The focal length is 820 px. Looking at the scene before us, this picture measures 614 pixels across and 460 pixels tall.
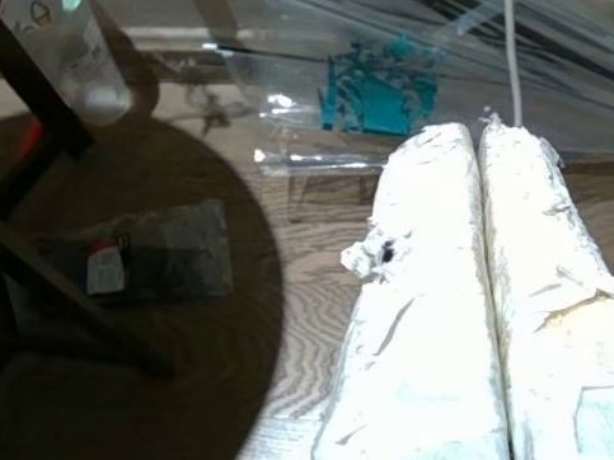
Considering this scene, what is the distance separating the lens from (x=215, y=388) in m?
0.772

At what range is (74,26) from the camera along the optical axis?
0.819m

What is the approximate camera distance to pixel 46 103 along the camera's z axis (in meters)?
0.842

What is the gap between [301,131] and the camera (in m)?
0.801

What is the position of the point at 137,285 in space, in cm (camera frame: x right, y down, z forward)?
(-16.1, 5.4, 83.0)

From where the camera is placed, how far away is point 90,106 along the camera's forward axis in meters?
0.922

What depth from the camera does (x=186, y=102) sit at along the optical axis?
3.047ft

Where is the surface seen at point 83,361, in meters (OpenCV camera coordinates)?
(-0.208, 0.125, 0.812)

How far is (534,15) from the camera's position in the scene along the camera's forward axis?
2.071ft

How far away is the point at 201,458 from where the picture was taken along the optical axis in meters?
0.746

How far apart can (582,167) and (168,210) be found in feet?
1.407

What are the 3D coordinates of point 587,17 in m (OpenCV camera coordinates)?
(0.227, -0.171, 0.633)

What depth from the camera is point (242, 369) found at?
2.542ft

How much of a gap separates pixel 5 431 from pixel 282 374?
0.854 feet

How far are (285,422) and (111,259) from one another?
241 mm
